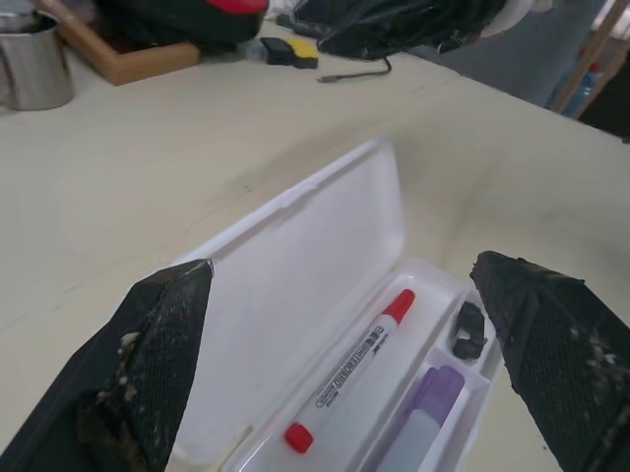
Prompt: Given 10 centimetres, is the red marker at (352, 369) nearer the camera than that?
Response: no

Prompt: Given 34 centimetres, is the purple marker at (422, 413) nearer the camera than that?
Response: yes

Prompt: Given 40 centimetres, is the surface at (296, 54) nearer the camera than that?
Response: no

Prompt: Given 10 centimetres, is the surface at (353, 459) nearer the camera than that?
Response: no

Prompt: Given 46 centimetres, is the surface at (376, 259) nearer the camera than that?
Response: yes

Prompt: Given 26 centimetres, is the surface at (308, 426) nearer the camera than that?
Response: yes

